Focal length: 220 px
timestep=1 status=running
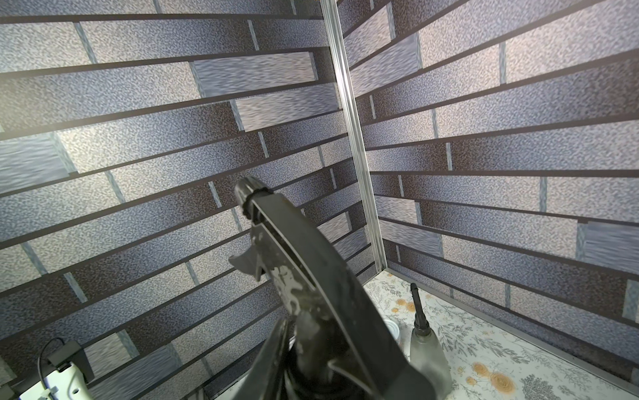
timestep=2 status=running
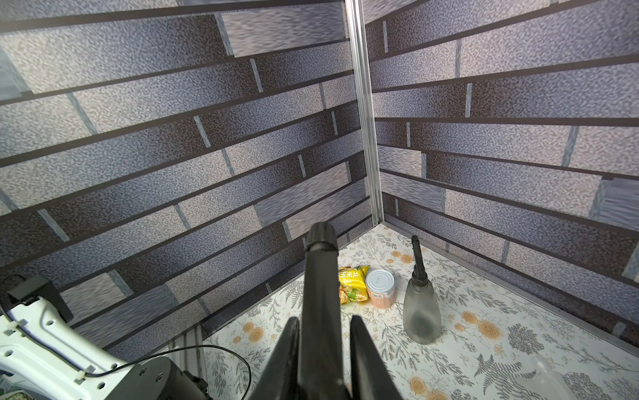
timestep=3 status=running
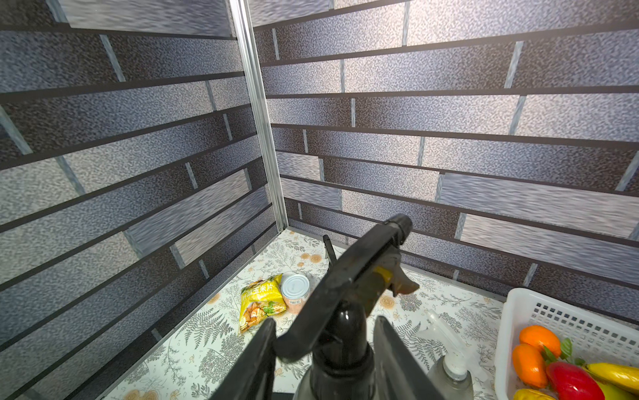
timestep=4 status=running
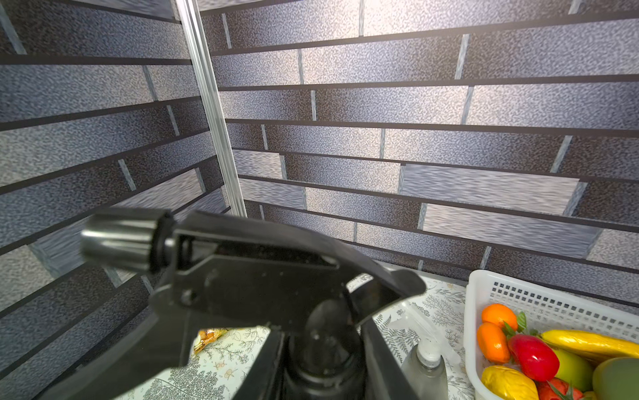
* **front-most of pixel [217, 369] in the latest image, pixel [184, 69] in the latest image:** Pixel [217, 369] in the latest image.
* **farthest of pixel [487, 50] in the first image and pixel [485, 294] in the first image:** Pixel [485, 294] in the first image.
